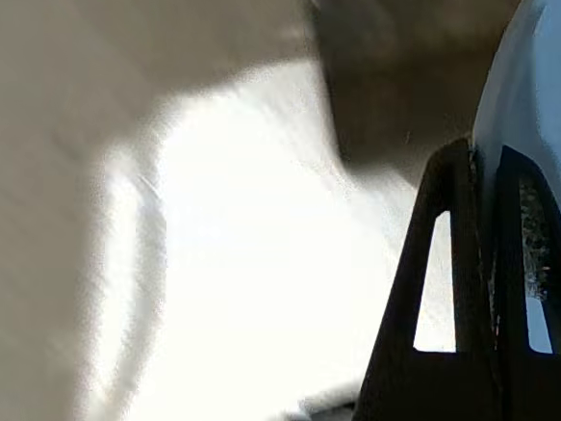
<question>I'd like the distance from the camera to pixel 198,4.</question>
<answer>Roughly 237 mm.</answer>
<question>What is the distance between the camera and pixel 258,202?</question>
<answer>Close to 274 mm.</answer>
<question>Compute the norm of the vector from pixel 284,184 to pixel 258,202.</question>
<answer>About 13 mm, straight-line.</answer>
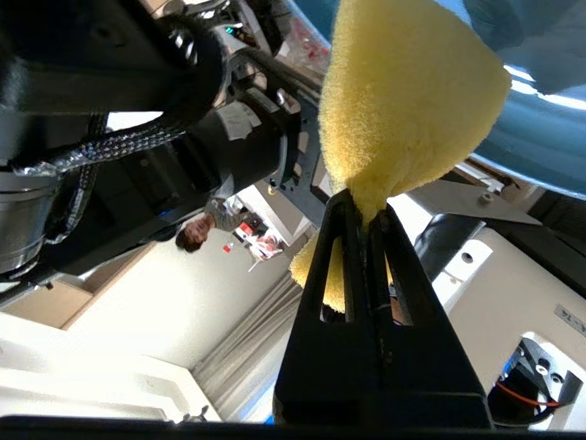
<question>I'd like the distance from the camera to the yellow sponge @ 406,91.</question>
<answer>Roughly 110 mm.</answer>
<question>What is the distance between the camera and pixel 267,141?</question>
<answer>Close to 386 mm.</answer>
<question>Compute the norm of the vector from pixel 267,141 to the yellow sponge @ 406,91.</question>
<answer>About 285 mm, straight-line.</answer>
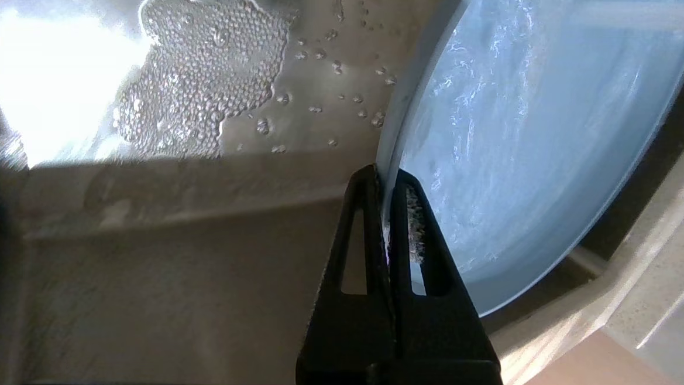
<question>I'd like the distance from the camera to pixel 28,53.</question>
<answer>Roughly 206 mm.</answer>
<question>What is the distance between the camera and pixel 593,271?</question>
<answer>Close to 384 mm.</answer>
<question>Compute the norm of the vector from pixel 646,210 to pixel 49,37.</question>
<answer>About 497 mm, straight-line.</answer>
